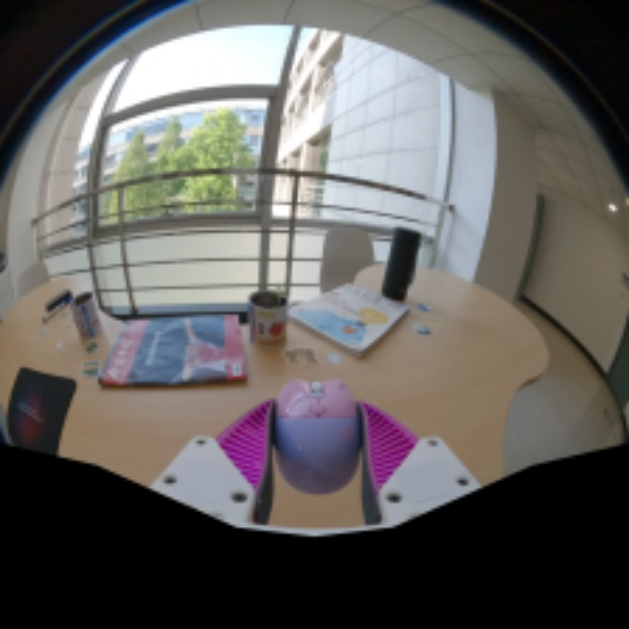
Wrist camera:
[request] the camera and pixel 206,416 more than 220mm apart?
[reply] Yes
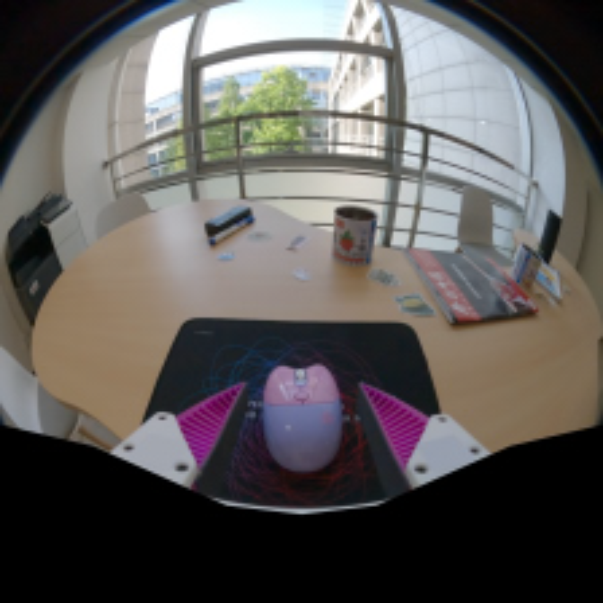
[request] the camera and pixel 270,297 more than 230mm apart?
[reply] Yes
